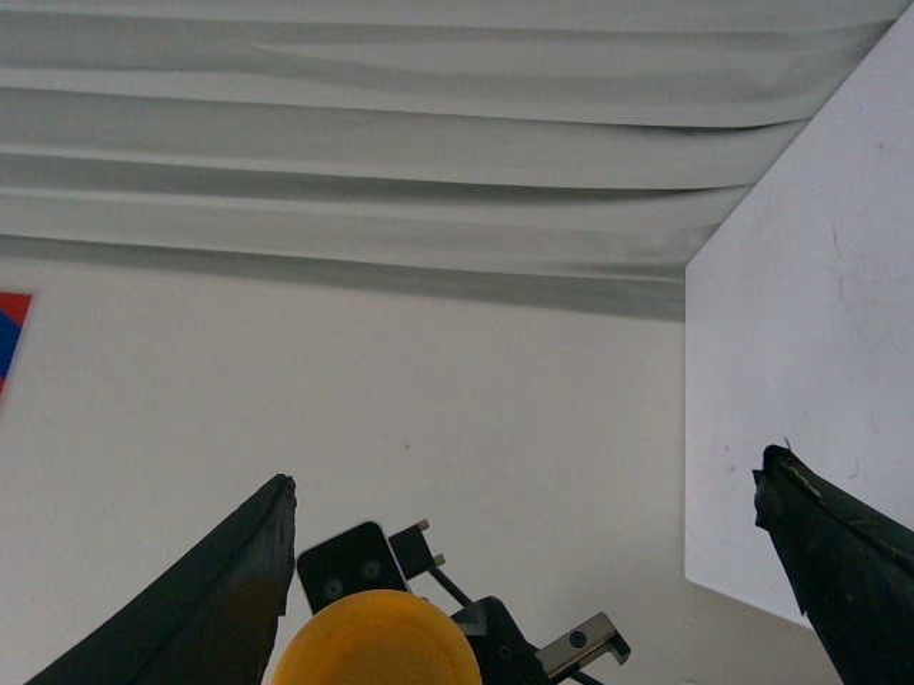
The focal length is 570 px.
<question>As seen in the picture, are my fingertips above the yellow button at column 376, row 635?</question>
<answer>yes</answer>
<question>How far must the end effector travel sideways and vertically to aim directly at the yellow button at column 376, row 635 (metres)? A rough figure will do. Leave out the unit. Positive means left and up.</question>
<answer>(0.02, -0.02)</answer>
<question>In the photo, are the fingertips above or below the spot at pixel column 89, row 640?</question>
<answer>above</answer>
